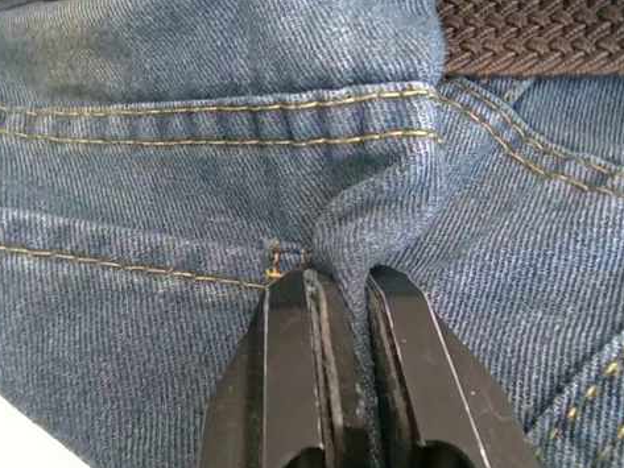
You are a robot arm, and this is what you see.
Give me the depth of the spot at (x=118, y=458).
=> 3.6 inches
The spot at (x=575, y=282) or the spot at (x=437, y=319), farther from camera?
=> The spot at (x=575, y=282)
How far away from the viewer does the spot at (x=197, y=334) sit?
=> 3.8 inches
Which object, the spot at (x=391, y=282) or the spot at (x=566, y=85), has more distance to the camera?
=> The spot at (x=566, y=85)
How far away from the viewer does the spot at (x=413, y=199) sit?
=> 3.8 inches
